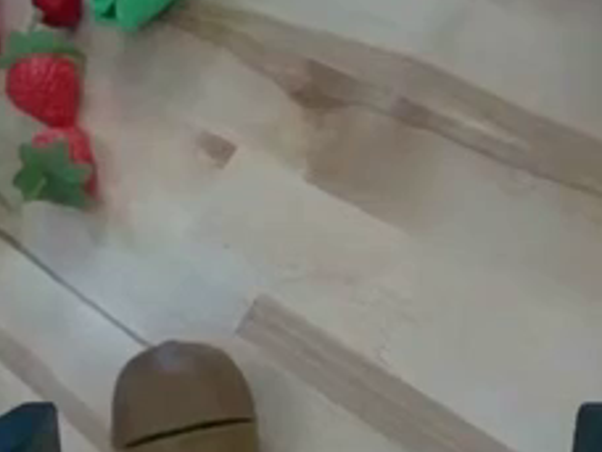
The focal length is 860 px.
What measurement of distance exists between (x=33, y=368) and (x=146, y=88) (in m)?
0.131

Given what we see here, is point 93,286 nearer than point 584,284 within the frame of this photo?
No

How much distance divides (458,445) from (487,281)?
2.14 inches

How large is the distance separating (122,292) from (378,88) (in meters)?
0.130

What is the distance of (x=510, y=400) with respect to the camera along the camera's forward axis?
270mm

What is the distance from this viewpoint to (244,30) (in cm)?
36.4

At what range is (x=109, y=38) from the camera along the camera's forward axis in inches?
15.62

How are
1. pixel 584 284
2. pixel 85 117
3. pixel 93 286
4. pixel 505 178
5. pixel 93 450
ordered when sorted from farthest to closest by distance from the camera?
pixel 85 117 > pixel 93 286 > pixel 93 450 > pixel 505 178 > pixel 584 284

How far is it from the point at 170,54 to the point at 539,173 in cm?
17.2

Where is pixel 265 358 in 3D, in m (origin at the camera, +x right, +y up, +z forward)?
(-0.013, -0.049, 0.312)

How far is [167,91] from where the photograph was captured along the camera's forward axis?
37.2cm

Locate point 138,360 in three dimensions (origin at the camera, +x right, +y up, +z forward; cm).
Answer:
(-5.6, -4.6, 28.7)

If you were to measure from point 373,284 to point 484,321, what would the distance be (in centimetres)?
4.2

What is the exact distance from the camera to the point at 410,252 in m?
0.300

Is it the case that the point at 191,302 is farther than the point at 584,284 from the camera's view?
Yes

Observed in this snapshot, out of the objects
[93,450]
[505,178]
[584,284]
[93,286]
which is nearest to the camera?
[584,284]

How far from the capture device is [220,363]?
0.289 meters

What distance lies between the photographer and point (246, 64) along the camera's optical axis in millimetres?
357

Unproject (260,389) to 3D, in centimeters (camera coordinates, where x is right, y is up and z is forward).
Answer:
(-1.5, -6.0, 30.9)

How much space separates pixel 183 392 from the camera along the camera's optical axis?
0.275 meters

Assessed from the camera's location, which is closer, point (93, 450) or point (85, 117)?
point (93, 450)

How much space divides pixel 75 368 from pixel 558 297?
0.193 m

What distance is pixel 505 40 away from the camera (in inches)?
12.23
